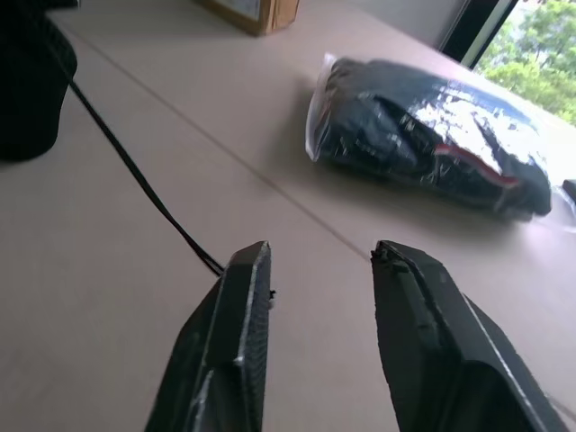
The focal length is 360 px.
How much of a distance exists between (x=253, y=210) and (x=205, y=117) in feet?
0.340

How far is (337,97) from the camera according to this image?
0.944 ft

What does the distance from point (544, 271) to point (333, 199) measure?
17.4 centimetres

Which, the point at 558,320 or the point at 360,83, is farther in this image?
the point at 360,83

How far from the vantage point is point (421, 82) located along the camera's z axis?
333 millimetres

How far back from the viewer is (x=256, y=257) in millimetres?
83

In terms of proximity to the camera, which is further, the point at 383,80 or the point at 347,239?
the point at 383,80

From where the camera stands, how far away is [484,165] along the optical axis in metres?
0.272

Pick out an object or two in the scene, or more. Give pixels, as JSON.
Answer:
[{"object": "cord", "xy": [144, 185]}]

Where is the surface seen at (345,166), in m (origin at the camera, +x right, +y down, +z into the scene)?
(0.050, -0.040, 0.290)

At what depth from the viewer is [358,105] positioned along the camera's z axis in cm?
28.3

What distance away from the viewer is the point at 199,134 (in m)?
0.285

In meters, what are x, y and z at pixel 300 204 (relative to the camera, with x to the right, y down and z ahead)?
(0.012, -0.008, 0.263)

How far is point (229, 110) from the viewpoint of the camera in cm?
31.1

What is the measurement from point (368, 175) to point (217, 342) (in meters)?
0.250

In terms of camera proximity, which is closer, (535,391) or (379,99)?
(535,391)

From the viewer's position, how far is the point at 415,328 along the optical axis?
6.4 cm

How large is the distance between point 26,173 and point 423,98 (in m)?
0.309
